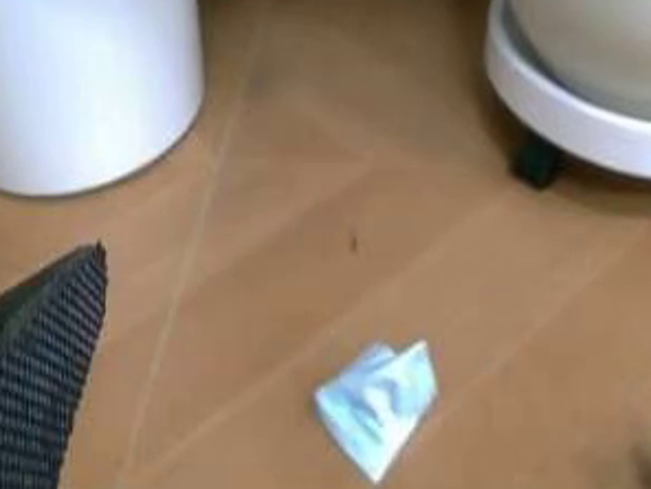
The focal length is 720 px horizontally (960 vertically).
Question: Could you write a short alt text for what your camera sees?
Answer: A pale blue crumpled piece lies on a brown floor near two rounded white objects.

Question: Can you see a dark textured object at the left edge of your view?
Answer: Yes, at the lower left.

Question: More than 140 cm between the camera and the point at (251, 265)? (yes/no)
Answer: No.

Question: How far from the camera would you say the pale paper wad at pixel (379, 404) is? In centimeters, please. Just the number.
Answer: 65.0

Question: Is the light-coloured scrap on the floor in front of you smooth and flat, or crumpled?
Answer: Crumpled

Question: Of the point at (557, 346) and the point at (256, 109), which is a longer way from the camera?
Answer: point at (256, 109)

